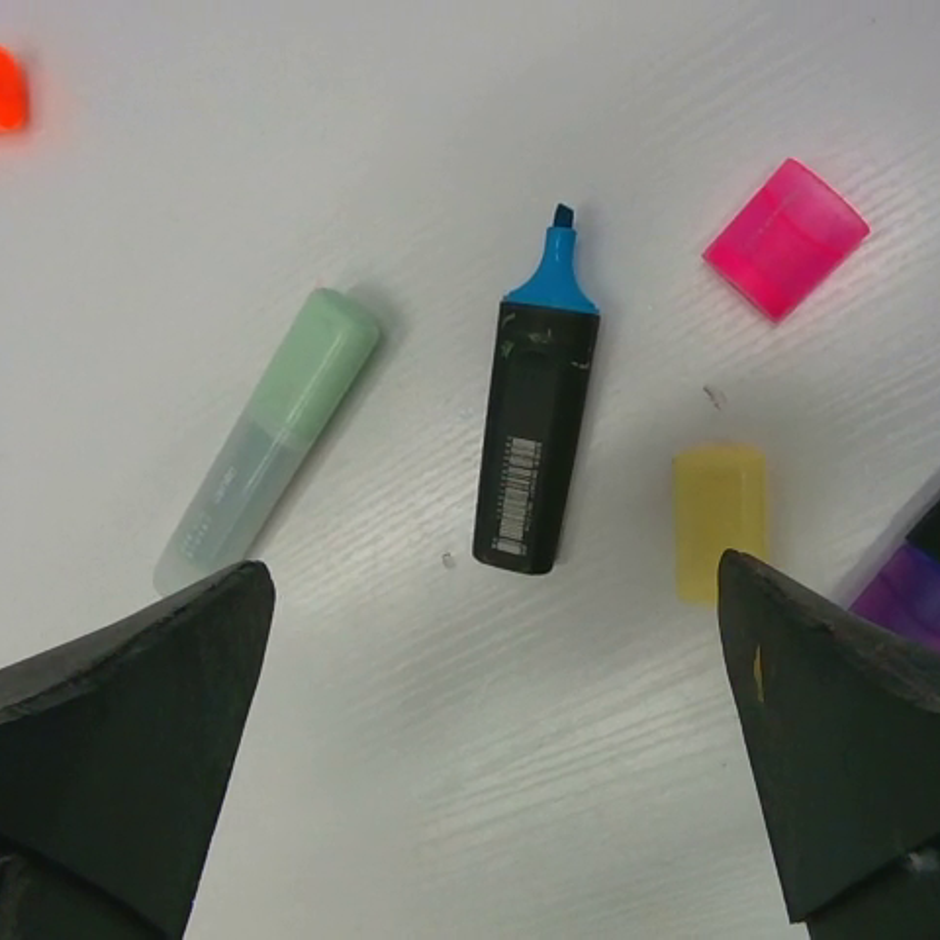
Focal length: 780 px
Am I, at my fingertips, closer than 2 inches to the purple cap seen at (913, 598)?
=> No.
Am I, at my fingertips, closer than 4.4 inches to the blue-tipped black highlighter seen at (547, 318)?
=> Yes.
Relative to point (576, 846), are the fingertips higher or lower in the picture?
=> Higher.
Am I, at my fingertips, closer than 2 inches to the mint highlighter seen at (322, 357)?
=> No.
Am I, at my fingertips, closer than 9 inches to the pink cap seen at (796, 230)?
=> Yes.
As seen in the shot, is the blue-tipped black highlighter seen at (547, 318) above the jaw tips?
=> Yes.
